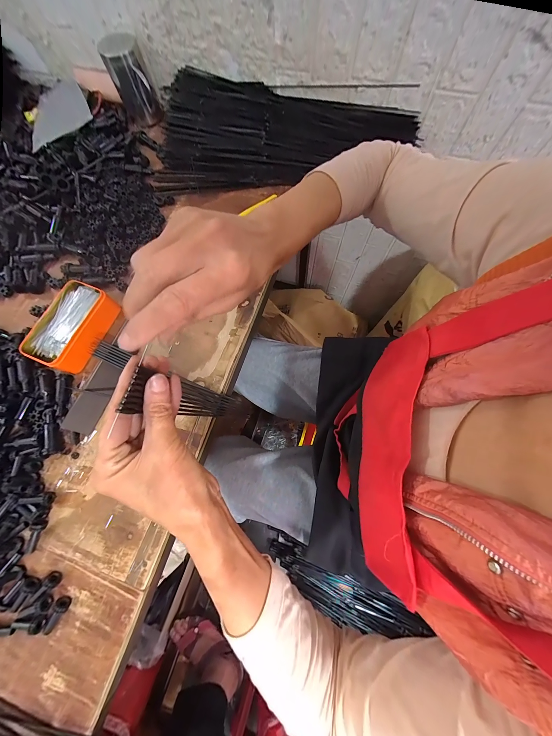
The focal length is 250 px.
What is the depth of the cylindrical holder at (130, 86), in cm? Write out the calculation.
Edges: (111, 34), (153, 126)
Real size ≈ 21.4 cm
Size in the image = √((153 − 111)² + (126 − 34)²) = 101 px
Depth = focal length × real size ÷ size in the image = 250 × 21.4 ÷ 101 = 53.0 cm
